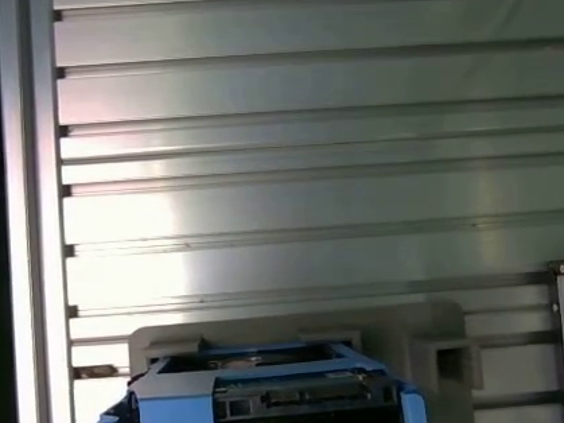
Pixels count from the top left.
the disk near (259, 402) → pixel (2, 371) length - 107.6 centimeters
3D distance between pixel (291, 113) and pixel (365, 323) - 14.7 centimeters
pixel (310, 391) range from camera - 19.3 centimeters
